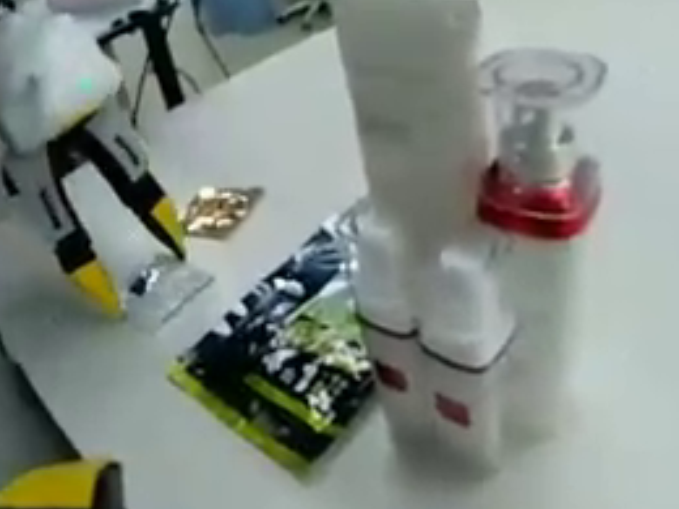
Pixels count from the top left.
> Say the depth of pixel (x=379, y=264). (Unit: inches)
roughly 7.2 inches
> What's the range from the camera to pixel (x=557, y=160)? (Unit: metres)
roughly 0.154 metres
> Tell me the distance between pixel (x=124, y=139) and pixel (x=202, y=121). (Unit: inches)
roughly 9.9 inches
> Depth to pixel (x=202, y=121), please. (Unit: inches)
roughly 23.4 inches
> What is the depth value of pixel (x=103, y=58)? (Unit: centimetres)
roughly 28.2 centimetres
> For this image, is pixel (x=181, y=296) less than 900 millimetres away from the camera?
yes
